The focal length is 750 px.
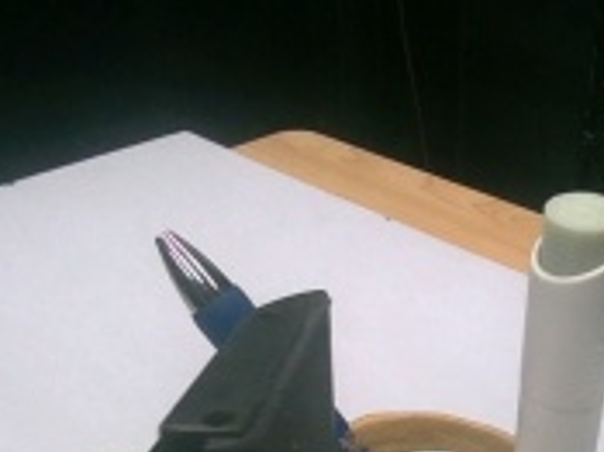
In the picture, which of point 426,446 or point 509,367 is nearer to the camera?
point 426,446

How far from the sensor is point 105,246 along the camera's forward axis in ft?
1.38

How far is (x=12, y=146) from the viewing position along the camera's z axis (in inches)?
42.53

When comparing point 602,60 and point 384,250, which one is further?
point 602,60

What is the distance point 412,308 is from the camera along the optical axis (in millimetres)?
349

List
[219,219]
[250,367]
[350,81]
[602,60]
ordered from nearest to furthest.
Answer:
[250,367] → [219,219] → [350,81] → [602,60]

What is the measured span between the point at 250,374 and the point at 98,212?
0.40 m

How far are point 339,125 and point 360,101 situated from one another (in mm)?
64

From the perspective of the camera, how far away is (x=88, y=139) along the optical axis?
115.9 centimetres

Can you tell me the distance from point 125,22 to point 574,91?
0.80 m

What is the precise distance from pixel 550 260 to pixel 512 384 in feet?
0.72

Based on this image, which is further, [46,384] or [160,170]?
[160,170]

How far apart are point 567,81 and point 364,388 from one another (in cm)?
123.7

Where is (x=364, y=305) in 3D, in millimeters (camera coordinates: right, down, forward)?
(30, 38, 354)

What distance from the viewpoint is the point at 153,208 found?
45.8 cm

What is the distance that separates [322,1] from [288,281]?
3.594 ft

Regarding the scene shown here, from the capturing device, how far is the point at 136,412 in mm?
300

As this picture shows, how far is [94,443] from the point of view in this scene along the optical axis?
0.29 metres

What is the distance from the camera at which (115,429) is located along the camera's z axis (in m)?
0.29

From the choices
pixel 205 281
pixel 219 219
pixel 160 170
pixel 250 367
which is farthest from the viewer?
pixel 160 170

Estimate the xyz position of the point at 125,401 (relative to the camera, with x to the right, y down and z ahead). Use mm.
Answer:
(-67, 70, 306)

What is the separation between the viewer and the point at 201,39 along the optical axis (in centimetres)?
124.6

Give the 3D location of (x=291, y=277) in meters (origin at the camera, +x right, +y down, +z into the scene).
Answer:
(-0.004, 0.026, 0.381)
